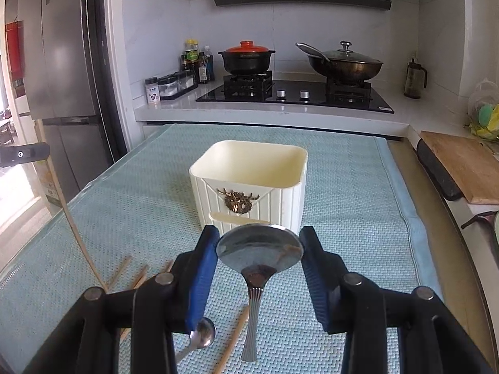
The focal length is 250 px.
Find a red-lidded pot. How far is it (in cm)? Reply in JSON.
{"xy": [246, 56], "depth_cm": 94.5}
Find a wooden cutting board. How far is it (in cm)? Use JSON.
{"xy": [471, 173], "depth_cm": 38.1}
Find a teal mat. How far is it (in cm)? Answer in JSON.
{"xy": [346, 177], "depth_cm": 54.7}
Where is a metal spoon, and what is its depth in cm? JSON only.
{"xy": [259, 247], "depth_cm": 10.1}
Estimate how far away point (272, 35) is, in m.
1.180
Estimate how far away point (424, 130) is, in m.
0.633
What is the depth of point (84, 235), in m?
0.391
